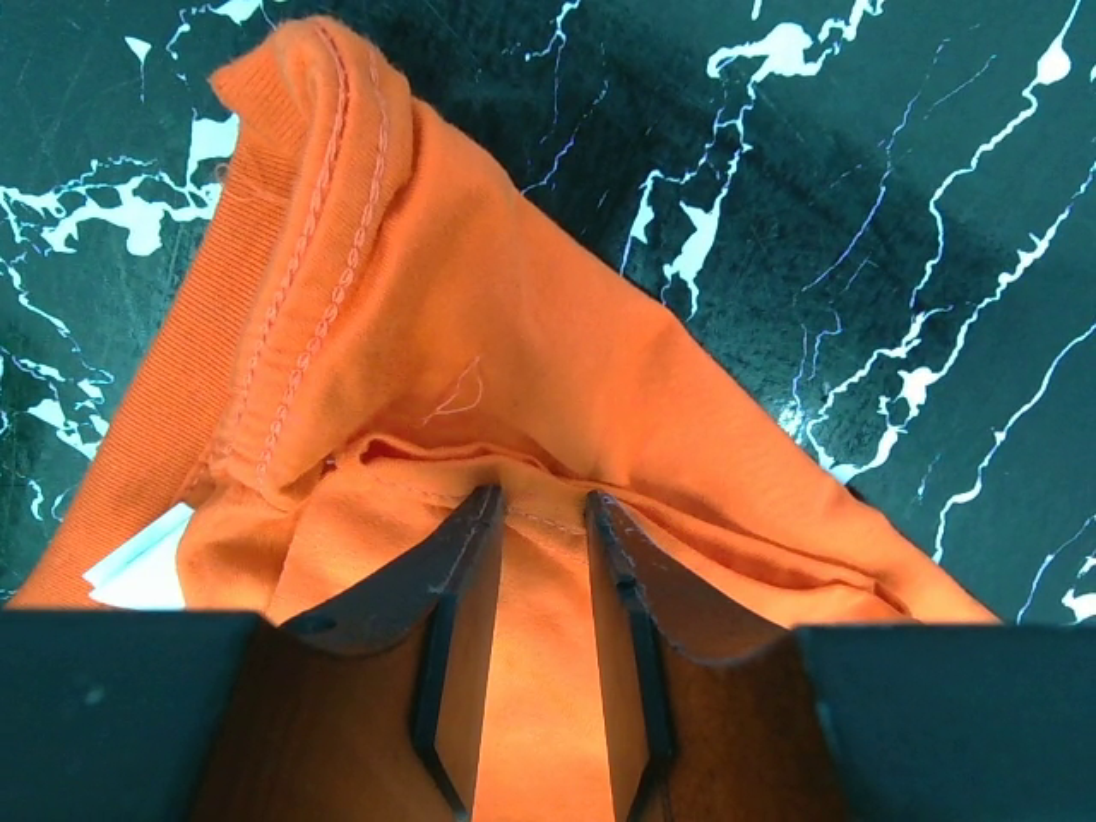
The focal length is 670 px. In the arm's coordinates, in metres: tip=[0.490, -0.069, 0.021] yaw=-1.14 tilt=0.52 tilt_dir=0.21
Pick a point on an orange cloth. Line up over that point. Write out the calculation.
Orange cloth: at (382, 315)
Where the gripper would land: (542, 503)
Offset right in the picture ≈ -0.030 m
Offset up in the picture ≈ 0.046 m
Picture right, in the arm's axes = (cos(yaw), sin(yaw)) = (cos(-1.14), sin(-1.14)) = (0.418, -0.909)
Picture up, in the arm's axes = (-sin(yaw), cos(yaw)) = (0.909, 0.418)
Move = offset right × picture right + offset up × picture up = -0.030 × (0.418, -0.909) + 0.046 × (0.909, 0.418) = (0.029, 0.046) m
New position = tip + move = (0.490, -0.069) + (0.029, 0.046) = (0.519, -0.023) m
Distance to move = √(0.029² + 0.046²) = 0.054 m
Lined up already (within 0.02 m)? 0.054 ≥ 0.02, so no
